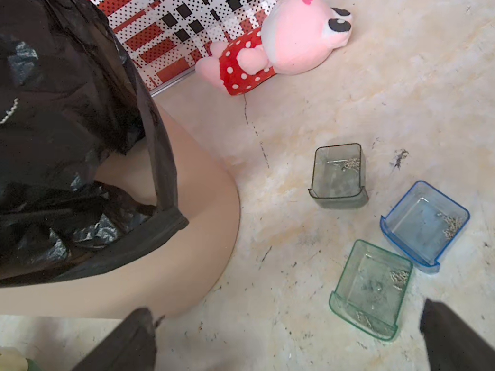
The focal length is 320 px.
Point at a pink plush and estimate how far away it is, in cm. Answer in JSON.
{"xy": [305, 28], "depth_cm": 38.0}
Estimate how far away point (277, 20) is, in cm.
38.7
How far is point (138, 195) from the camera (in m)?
0.215
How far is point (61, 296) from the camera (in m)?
0.245
